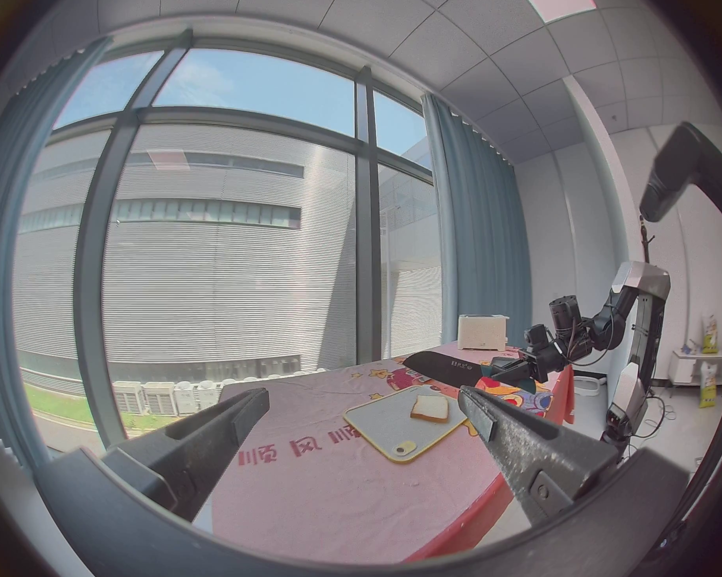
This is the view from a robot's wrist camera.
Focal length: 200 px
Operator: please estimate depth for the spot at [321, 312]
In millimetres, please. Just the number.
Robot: 1136
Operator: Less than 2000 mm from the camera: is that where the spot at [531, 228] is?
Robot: No.
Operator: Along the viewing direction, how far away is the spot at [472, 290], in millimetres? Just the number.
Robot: 1348
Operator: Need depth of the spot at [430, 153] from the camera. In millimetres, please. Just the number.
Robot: 1480
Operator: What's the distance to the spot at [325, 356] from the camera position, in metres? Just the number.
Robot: 1.143
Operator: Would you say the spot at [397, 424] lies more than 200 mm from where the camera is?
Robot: Yes.
